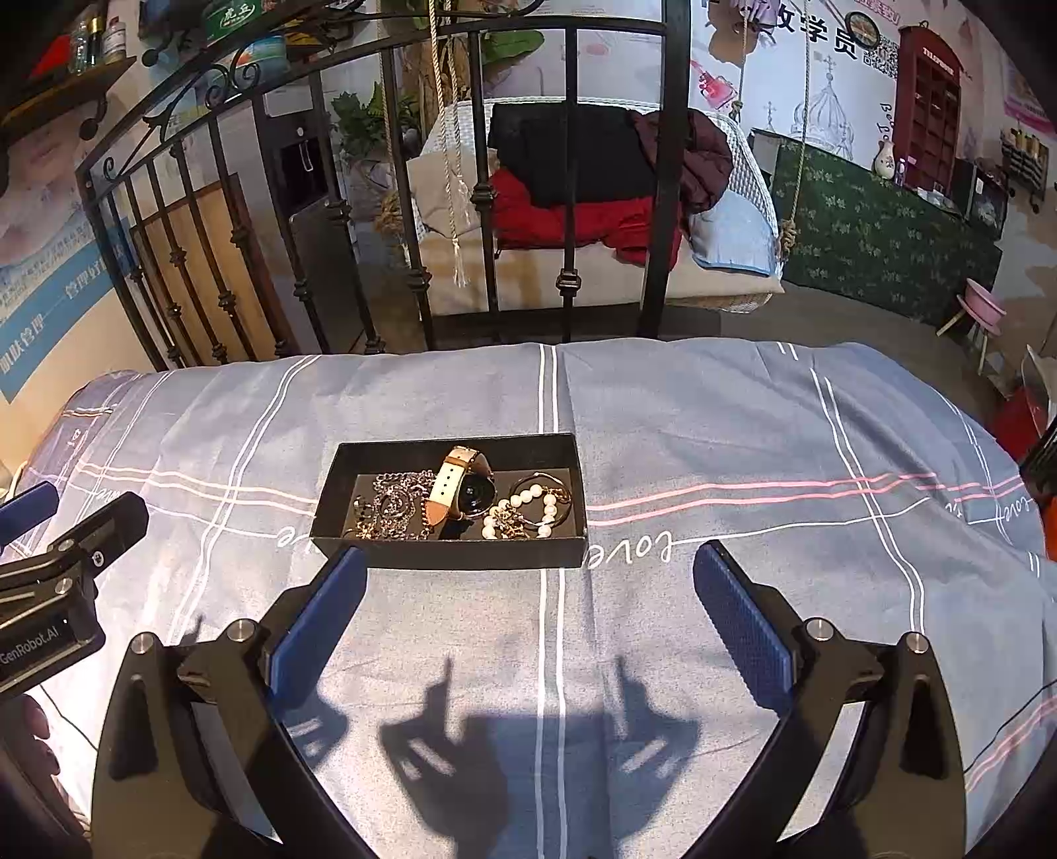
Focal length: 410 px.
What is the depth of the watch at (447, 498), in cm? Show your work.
Actual span ≈ 6.4 cm
Endpoints: (430, 527), (478, 451)
Span in the image = sqrt((478 - 430)^2 + (527 - 451)^2) = 90 px
Distance from the camera = focal length * actual span / span in the image = 410 * 6.4 / 90 = 29.2 cm
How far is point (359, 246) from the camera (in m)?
1.71
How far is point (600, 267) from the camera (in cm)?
99.7
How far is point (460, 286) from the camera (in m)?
1.04
